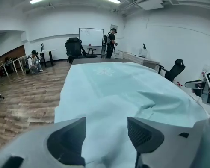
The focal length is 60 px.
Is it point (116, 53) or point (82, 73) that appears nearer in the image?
point (82, 73)

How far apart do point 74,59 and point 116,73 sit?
1.807 feet

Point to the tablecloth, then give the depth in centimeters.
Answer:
(111,80), 35.0 centimeters

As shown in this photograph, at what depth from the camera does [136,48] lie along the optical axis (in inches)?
69.47

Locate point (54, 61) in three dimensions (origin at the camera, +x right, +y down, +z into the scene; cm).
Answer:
(-295.8, -133.1, 322.5)

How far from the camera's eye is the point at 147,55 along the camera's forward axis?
2.325 metres

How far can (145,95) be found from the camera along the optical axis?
0.849 ft

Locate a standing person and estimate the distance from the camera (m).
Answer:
[111,43], 2.171 m

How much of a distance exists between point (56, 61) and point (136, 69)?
429.7cm

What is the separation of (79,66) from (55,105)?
983 mm

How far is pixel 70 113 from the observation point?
17.1 cm

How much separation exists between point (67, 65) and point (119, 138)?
11.168 feet

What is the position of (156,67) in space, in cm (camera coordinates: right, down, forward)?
(190.6, -62.2, 200.7)

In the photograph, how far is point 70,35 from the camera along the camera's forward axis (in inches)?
110.95

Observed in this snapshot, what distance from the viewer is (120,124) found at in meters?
0.151

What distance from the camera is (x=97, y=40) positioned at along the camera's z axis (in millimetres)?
2975

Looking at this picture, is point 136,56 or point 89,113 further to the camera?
point 136,56

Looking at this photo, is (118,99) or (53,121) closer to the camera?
(118,99)

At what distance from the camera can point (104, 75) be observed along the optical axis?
1.304ft
